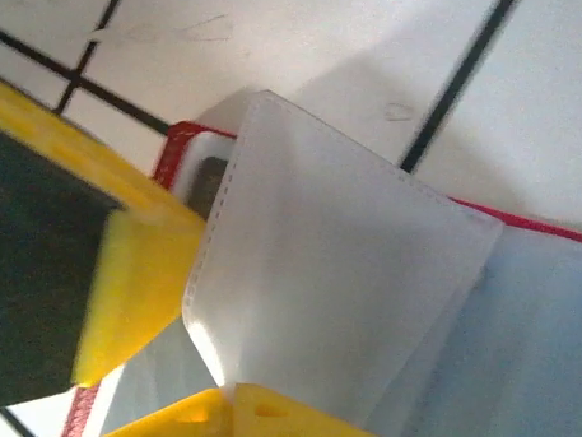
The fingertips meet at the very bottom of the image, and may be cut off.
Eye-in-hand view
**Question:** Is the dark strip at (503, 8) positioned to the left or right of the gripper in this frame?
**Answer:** right

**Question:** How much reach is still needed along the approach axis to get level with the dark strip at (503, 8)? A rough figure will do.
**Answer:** around 5 centimetres

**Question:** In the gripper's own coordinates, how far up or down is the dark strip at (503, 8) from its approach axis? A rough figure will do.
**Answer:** 7 centimetres up

